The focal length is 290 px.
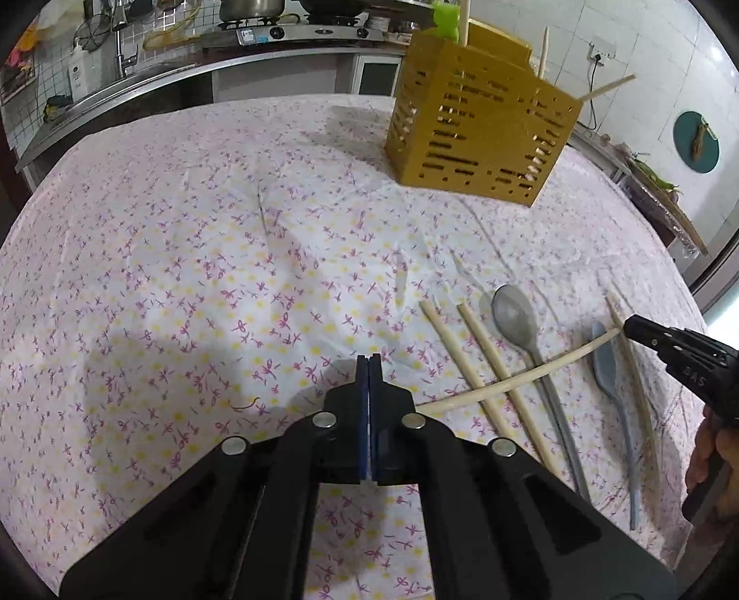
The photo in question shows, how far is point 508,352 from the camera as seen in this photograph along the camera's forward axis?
15.5cm

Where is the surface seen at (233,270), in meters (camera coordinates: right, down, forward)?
(-0.077, -0.017, 0.150)

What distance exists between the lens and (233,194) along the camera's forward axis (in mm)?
185

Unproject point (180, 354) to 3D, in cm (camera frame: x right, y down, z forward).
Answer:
(-9.3, 2.7, 11.8)

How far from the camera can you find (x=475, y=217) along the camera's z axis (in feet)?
0.733

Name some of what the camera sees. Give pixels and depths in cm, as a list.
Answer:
- grey metal spoon [515, 317]: 16.3 cm
- yellow slotted plastic utensil holder [475, 131]: 19.1 cm

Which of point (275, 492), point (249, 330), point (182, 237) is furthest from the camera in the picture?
point (182, 237)

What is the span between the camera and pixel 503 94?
0.162 metres

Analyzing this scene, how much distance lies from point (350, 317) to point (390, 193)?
4.70 inches

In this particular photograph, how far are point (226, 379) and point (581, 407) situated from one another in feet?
0.681

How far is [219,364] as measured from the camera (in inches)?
4.77

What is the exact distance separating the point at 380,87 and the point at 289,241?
4.317ft

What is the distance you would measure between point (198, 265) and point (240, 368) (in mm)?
69

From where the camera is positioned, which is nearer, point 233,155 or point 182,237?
point 182,237

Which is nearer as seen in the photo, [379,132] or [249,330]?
[249,330]

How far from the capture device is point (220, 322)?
132mm

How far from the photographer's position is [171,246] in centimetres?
15.0

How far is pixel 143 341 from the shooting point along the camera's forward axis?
0.115m
